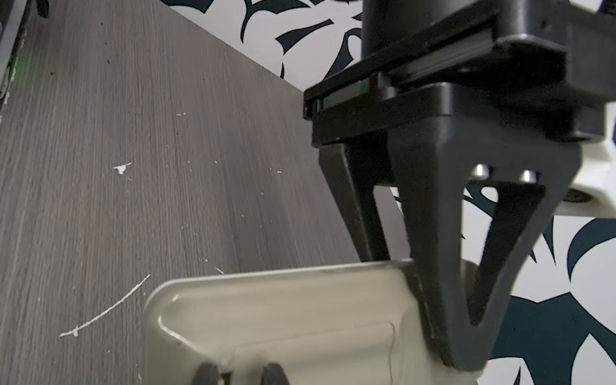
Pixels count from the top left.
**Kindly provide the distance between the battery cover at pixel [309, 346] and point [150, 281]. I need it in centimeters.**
The vector from the battery cover at pixel [309, 346] to point [150, 281] has a length of 22.2 cm.

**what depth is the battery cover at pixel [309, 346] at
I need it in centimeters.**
The battery cover at pixel [309, 346] sits 10.0 cm from the camera.

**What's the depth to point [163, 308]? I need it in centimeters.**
Along the camera's viewing axis, point [163, 308] is 8.4 cm out.

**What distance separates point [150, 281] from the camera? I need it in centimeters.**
From the viewpoint of this photo, point [150, 281] is 27.9 cm away.

